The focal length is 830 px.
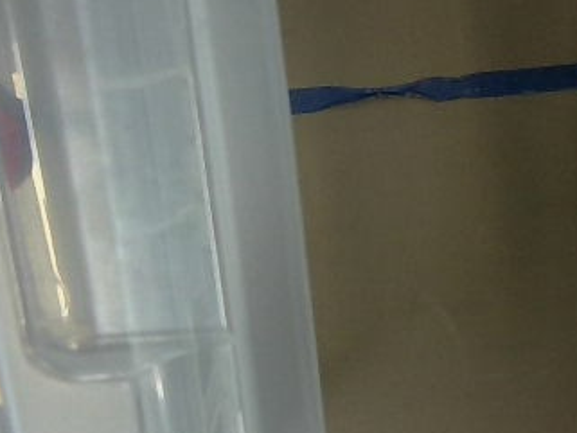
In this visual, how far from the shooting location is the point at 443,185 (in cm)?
32.8

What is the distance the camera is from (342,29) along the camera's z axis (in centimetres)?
31.6

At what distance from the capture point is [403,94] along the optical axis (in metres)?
0.32

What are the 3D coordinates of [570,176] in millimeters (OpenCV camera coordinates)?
(112, -15, 320)

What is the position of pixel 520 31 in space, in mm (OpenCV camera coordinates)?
(88, -71, 306)

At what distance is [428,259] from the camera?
13.30 inches

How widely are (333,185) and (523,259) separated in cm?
8.3

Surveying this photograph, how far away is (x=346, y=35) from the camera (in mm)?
316

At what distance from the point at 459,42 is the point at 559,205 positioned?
0.254 ft

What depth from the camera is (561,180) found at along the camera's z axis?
32.1 cm

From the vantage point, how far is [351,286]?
346mm

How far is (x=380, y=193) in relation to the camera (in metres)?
0.33

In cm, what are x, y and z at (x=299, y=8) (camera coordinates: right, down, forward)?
(0.4, -8.0, 31.6)

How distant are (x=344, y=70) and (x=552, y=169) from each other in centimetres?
9.1

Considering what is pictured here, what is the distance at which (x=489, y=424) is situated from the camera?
355 millimetres
